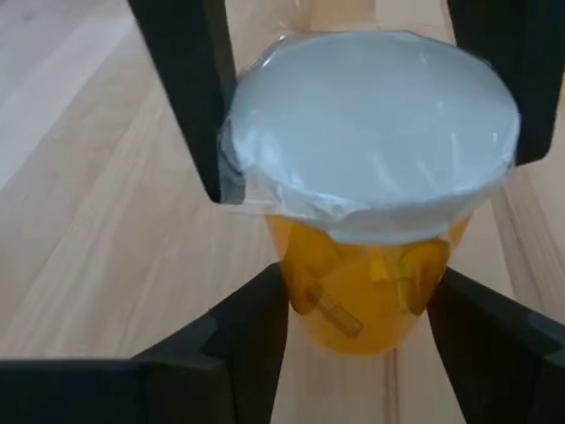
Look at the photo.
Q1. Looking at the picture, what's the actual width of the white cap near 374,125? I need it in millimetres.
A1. Around 47 mm across.

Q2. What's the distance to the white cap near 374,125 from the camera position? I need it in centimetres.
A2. Roughly 5.8 cm from the viewpoint.

